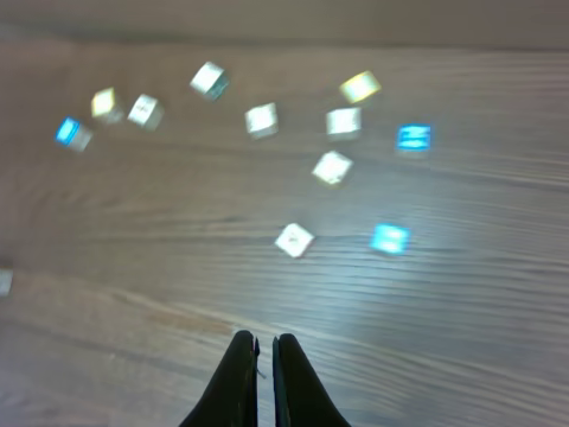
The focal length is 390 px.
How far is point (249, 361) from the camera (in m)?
0.08
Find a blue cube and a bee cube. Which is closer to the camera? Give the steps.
Blue cube: pixel (414, 136), depth ≈ 43.5 cm
Bee cube: pixel (261, 118), depth ≈ 48.6 cm
Compare the depths: 43.5 < 48.6
Closer to the camera: blue cube
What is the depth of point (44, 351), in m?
0.52
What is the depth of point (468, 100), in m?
0.46
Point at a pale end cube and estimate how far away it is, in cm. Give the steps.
Pixel: (332, 167)
Opposite edges: (324, 182), (340, 154)
Size in the image = sqrt((340 - 324)^2 + (182 - 154)^2) = 32 px
Physical size ≈ 3.8 cm
Depth = focal length * physical size / size in the image = 390 * 3.8 / 32 = 46.3 cm
